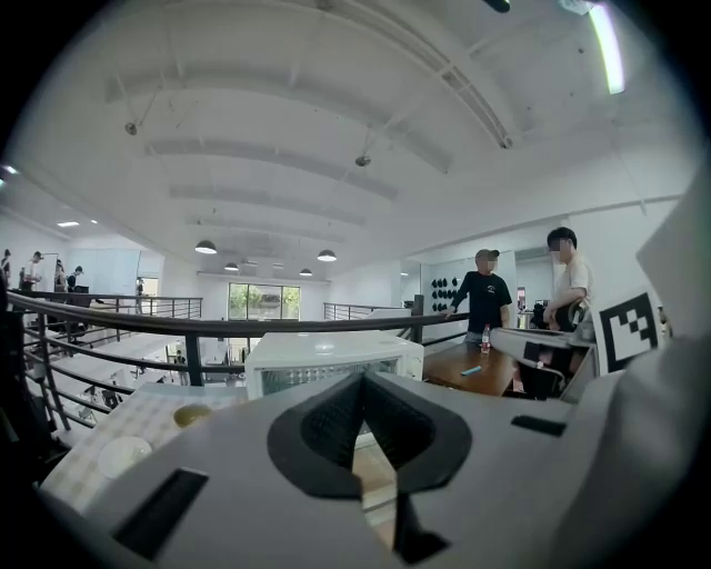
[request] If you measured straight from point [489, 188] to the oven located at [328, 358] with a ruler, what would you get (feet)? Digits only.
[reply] 13.1
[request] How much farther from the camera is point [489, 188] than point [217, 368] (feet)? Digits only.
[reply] 6.1
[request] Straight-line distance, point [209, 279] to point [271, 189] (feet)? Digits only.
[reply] 15.1
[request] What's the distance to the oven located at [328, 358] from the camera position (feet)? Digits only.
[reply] 1.1
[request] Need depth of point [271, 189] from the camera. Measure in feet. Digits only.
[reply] 10.8
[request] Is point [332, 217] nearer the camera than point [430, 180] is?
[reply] No.
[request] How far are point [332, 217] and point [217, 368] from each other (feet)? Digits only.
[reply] 14.2
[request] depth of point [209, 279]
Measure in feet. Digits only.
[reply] 17.1
